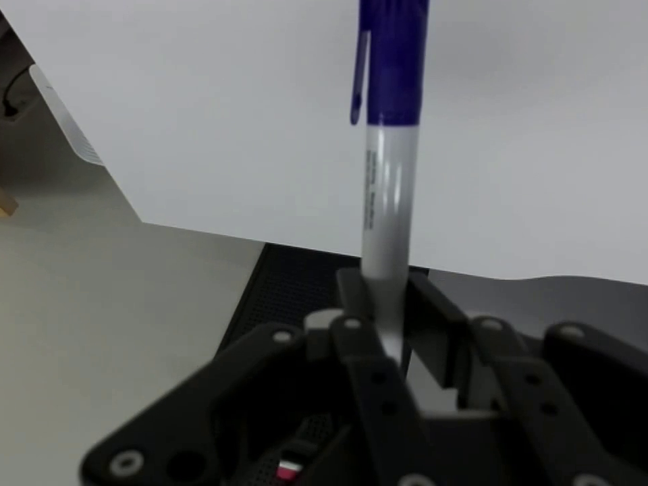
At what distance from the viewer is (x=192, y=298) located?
89.4cm

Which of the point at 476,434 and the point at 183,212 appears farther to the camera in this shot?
the point at 183,212

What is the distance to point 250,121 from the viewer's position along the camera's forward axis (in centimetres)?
46.4

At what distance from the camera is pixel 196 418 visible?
0.091 m

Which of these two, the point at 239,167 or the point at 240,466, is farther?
the point at 239,167

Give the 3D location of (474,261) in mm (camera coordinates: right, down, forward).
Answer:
(159, 20, 533)

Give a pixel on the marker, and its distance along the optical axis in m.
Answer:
(392,175), 0.144 m

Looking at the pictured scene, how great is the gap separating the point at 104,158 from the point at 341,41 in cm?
34.3

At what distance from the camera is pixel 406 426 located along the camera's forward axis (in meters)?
0.084

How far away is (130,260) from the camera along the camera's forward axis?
94.1 centimetres

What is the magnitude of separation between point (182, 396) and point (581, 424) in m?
0.073

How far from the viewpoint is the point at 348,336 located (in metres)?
0.123

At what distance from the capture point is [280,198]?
1.775 ft

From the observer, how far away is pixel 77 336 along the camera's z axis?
86.5 cm

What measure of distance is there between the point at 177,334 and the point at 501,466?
834 mm

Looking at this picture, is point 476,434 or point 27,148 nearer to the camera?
point 476,434

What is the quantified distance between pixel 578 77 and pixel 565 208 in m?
0.131

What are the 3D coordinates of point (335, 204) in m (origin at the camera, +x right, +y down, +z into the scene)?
(0.011, -0.041, 0.524)
